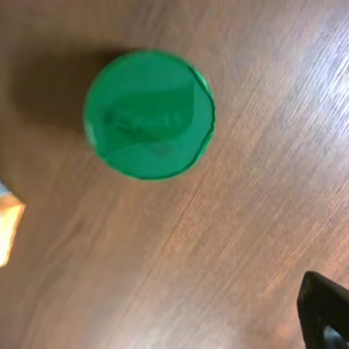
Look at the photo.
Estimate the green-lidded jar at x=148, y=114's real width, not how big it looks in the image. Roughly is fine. I'd put it at 7 cm.
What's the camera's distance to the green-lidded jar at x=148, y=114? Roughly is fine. The depth is 16 cm.
